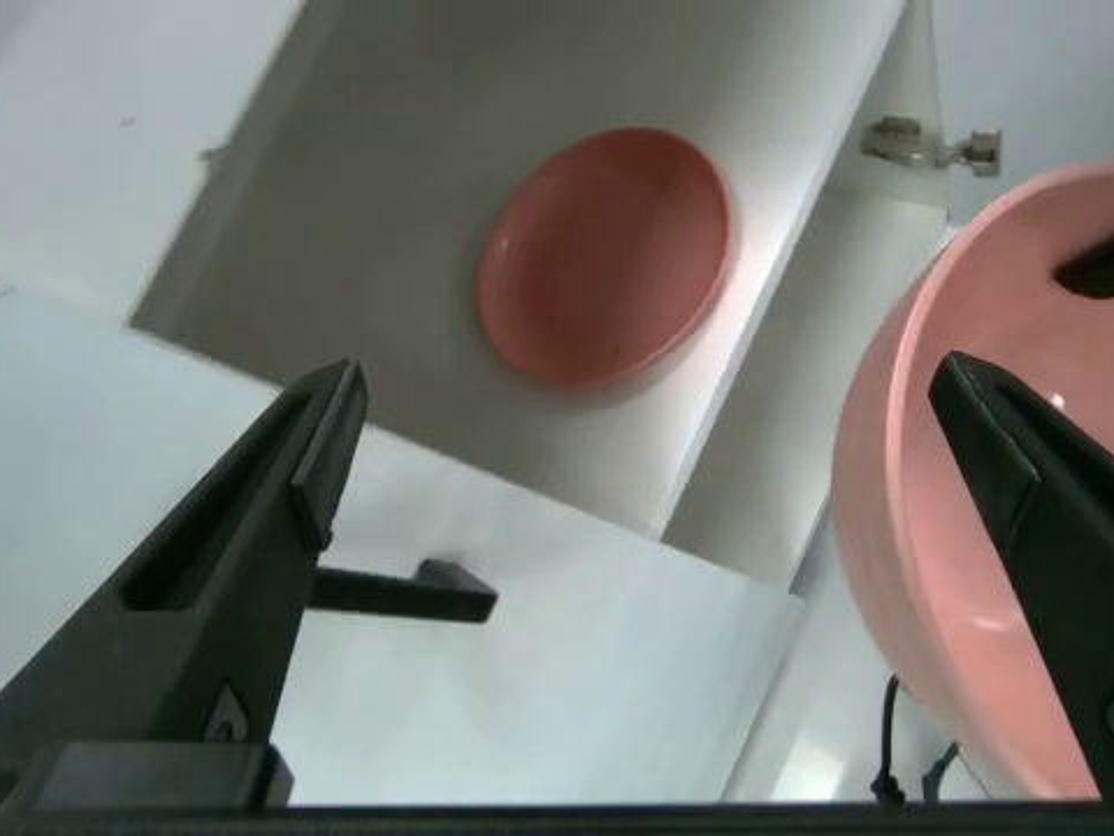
Quick one: is the pink plate at x=609, y=244 under 10 centimeters wide?
A. No
B. Yes
Answer:
A
At what distance from the camera does the pink plate at x=609, y=244 appear?
A. 4.4 centimeters
B. 45.8 centimeters
C. 9.6 centimeters
D. 21.0 centimeters
Answer:
B
